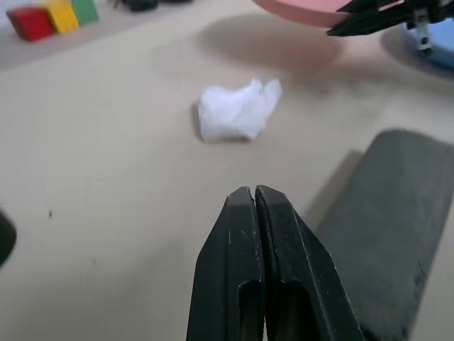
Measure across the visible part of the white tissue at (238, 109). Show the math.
True size ≈ 7.2 cm
Edges: (199, 111), (274, 108)
Size in pixels = √((274 - 199)² + (111 - 108)²) = 75 px
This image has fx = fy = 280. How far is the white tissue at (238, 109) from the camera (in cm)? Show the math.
Depth = focal length · true size / size in pixels = 280 · 7.2 / 75 = 26.9 cm
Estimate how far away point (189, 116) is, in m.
0.276
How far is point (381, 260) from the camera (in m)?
0.136
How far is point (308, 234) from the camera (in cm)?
7.1
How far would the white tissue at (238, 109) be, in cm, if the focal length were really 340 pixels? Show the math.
Depth = focal length · true size / size in pixels = 340 · 7.2 / 75 = 32.6 cm
